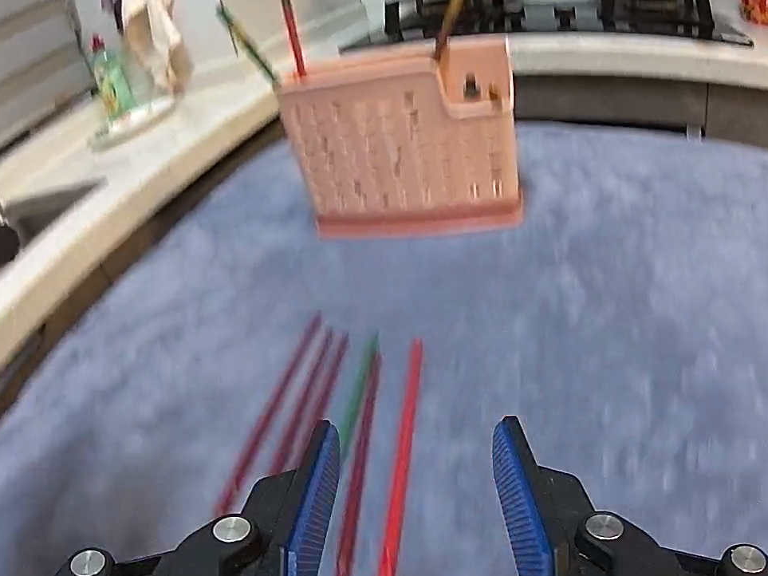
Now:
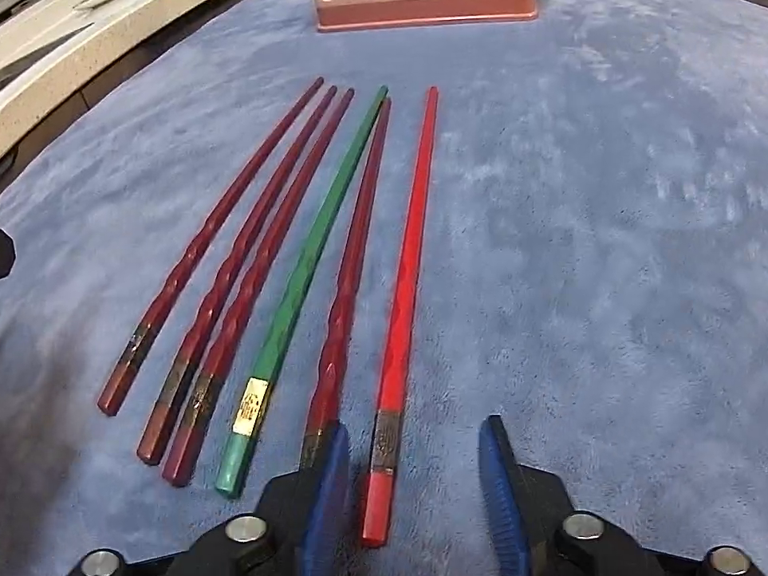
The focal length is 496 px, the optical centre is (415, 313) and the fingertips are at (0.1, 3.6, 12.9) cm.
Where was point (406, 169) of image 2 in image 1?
[391, 442]
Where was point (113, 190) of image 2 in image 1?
[144, 421]
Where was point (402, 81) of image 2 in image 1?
[391, 327]
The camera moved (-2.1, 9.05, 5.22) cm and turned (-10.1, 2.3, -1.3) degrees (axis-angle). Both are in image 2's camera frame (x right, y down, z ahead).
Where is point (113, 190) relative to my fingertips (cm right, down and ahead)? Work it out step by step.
Same point in image 1: (144, 421)
Lens distortion: too large to triangulate
Depth by eye ≈ 25.6 cm
Right of the camera ≈ -18.5 cm
Down from the camera ≈ -7.5 cm
Offset = (right, down, depth) - fingertips = (-18.5, -7.5, 25.6) - (0.1, 3.6, 12.9) = (-18.6, -11.1, 12.7) cm
Is that point where the fingertips would close? no
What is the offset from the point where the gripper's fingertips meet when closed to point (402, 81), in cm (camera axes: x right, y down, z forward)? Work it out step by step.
Same point in image 1: (391, 327)
Lens distortion: too large to triangulate
Depth by eye ≈ 27.9 cm
Right of the camera ≈ -0.8 cm
Down from the camera ≈ -14.1 cm
Offset = (right, down, depth) - fingertips = (-0.8, -14.1, 27.9) - (0.1, 3.6, 12.9) = (-0.9, -17.7, 15.0) cm
Is that point where the fingertips would close? no
